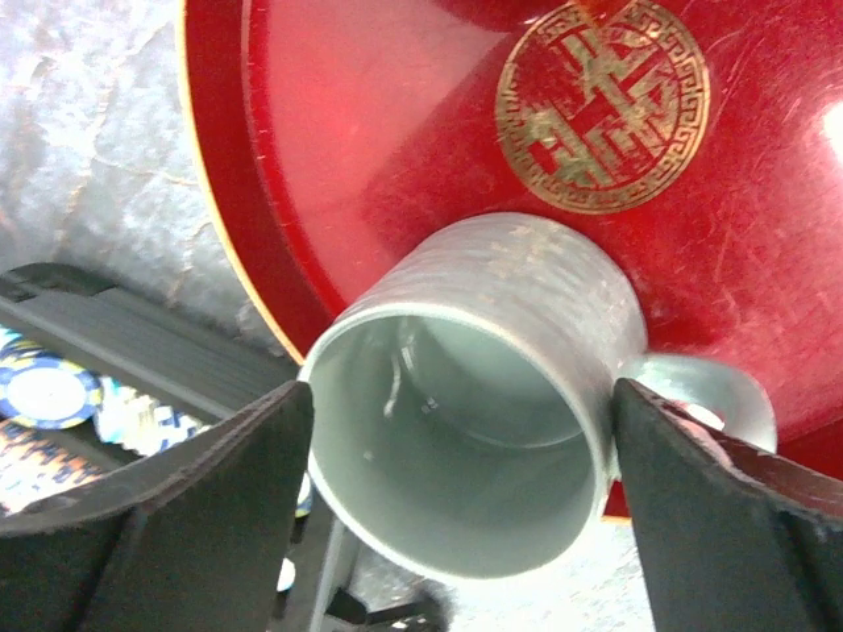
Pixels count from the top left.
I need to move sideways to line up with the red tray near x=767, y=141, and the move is 9.9 cm right.
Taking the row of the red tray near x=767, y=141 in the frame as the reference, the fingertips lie below it.
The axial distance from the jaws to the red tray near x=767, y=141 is 7.9 cm.
